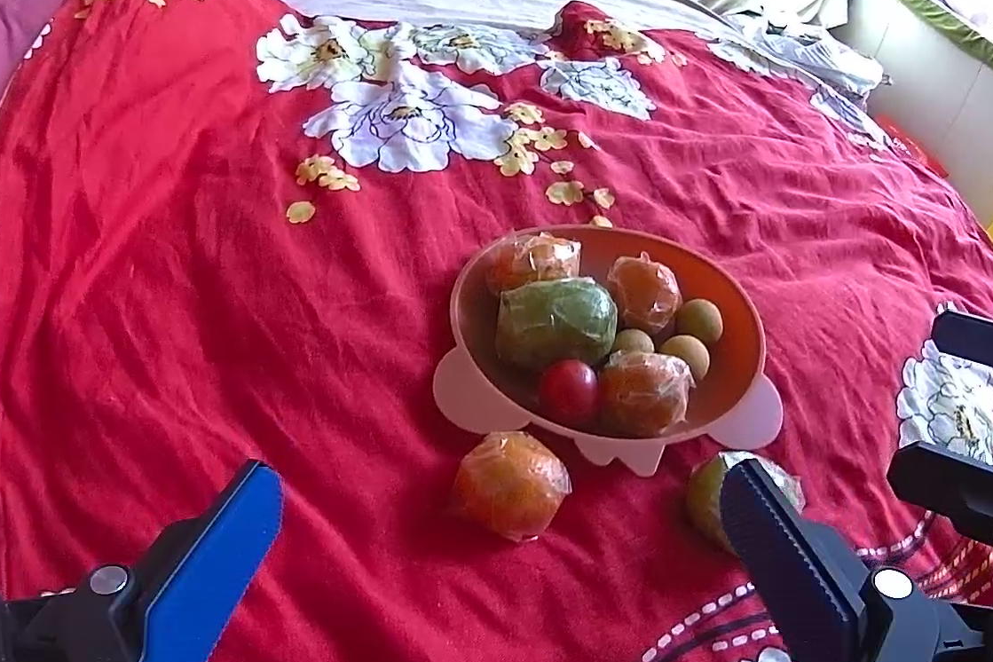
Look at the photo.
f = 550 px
What would you say the width of the wrapped orange is? In mm, please. Leave out the unit.
40
Give me the range from the camera to the wrapped orange. In mm, please. Leave out the unit.
187
